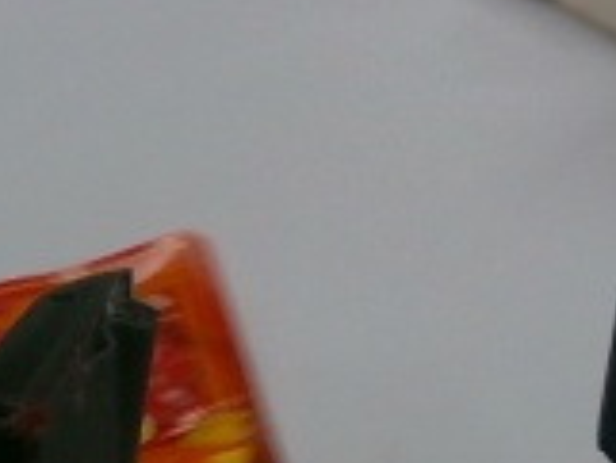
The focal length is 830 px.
Input: From this vantage point, how far off is the spot at pixel [334, 93] (centimeters)?
Output: 36.6 centimetres
Input: What is the direct line distance between the spot at pixel [97, 453] and the spot at pixel [461, 139] (centimeters)?
Output: 29.5 centimetres
Input: Which of these is closer to the viewer: the spot at pixel [556, 158] or the spot at pixel [235, 361]?
Output: the spot at pixel [235, 361]
Input: What's the z-distance of the spot at pixel [44, 193] from the camera (centimeters)?
Output: 29.3 centimetres
Input: Looking at this photo, would you say the spot at pixel [97, 453] is nearer to the camera than the spot at pixel [292, 143]?
Output: yes
Input: I'd like the distance from the camera to the spot at pixel [461, 139]. (Unit: centimeters)
Output: 35.3 centimetres
Input: How far is it from the spot at pixel [292, 143] over to the spot at pixel [44, 193] (centimeters)?
Output: 9.9 centimetres
Input: Any idea how far the spot at pixel [556, 158] is from the spot at pixel [235, 361] (centimeters)?
Output: 18.8 centimetres
